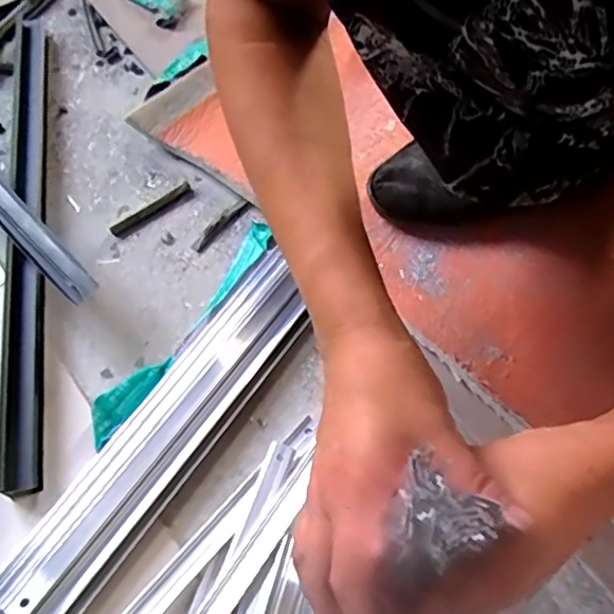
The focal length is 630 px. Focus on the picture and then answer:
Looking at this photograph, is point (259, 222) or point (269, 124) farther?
point (259, 222)

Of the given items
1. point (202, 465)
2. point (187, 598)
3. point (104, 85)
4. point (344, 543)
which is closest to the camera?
point (344, 543)

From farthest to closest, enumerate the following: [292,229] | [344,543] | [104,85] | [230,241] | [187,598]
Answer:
[104,85], [230,241], [187,598], [292,229], [344,543]

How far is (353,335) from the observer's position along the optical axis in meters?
0.308

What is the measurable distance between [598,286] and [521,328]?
0.079 m

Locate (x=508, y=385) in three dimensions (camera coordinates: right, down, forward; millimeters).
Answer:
(155, 61, 473)

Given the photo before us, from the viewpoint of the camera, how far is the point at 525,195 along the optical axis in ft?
1.529

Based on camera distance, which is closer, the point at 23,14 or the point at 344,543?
the point at 344,543

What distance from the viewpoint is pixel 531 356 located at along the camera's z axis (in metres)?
0.486

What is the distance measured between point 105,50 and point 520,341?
51.4 centimetres

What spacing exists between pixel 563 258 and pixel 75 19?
56.4 centimetres

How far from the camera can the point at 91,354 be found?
51.7 centimetres

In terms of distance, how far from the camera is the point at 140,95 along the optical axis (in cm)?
64.6

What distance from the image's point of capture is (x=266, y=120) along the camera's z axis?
1.164 ft

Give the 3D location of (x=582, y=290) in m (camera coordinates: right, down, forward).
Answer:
(0.229, -0.013, 0.513)

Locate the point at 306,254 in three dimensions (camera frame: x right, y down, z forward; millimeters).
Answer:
(0, -27, 330)

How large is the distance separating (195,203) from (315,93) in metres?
0.240

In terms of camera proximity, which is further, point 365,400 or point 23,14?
point 23,14

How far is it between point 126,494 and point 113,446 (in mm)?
36

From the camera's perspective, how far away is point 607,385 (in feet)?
1.538

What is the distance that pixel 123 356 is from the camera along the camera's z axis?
1.691ft

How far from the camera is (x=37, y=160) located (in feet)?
1.954

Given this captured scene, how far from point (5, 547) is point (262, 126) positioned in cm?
33.6
